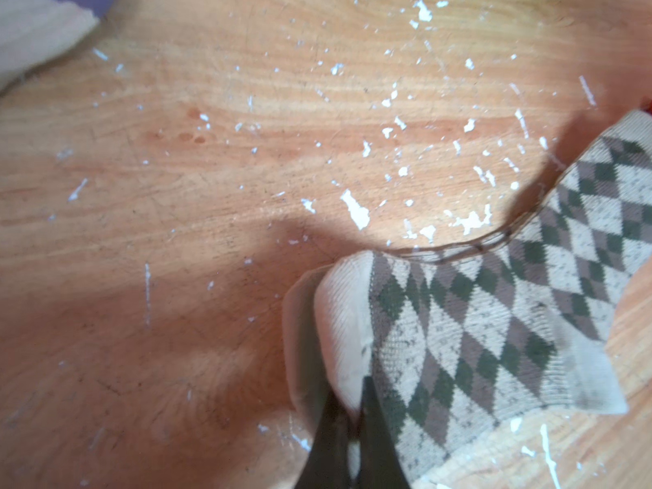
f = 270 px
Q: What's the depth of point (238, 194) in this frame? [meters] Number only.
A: 0.123
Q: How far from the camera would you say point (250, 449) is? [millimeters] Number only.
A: 111
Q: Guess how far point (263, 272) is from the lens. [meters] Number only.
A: 0.122
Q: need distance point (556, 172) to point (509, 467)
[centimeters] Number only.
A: 18.5
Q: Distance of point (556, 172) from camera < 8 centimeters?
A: no
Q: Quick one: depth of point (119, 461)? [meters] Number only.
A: 0.101
